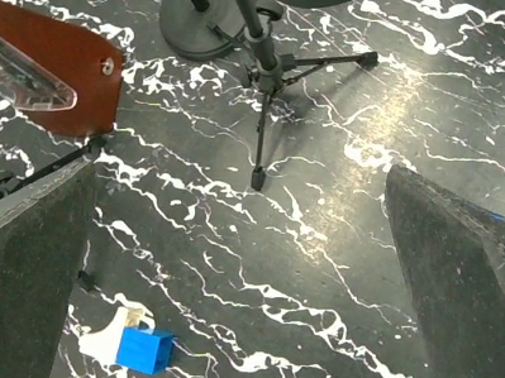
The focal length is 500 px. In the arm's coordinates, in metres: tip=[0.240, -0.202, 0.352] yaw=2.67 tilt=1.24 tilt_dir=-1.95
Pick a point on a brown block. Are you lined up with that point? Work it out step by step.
Brown block: pixel (29, 62)
Spot straight below the gripper: (336, 259)
Offset right in the image ≈ -0.260 m
Offset up in the image ≈ 0.167 m
Image right, in the arm's axes = (cos(yaw), sin(yaw)) = (cos(2.67), sin(2.67)) = (-0.891, 0.454)
Image up, in the arm's axes = (-sin(yaw), cos(yaw)) = (-0.454, -0.891)
Move = offset right × image right + offset up × image up = -0.260 × (-0.891, 0.454) + 0.167 × (-0.454, -0.891) = (0.156, -0.267) m
New position = tip + move = (0.240, -0.202) + (0.156, -0.267) = (0.396, -0.469) m
Length of the move = √(0.156² + (-0.267)²) = 0.309 m
Lined up (within 0.02 m)? 0.309 ≥ 0.02, so no
